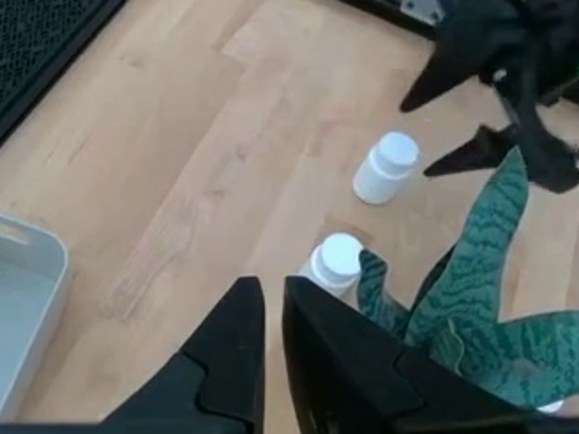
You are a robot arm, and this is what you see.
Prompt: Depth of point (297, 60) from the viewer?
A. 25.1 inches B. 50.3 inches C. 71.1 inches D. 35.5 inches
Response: A

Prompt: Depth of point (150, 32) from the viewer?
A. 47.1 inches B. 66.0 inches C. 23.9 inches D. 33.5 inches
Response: C

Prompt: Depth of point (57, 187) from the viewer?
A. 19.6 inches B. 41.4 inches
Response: A

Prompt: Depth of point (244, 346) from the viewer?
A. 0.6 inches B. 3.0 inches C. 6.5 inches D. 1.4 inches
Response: B

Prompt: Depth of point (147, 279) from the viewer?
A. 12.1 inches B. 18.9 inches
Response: B

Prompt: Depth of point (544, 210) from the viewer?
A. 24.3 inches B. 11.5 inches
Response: A

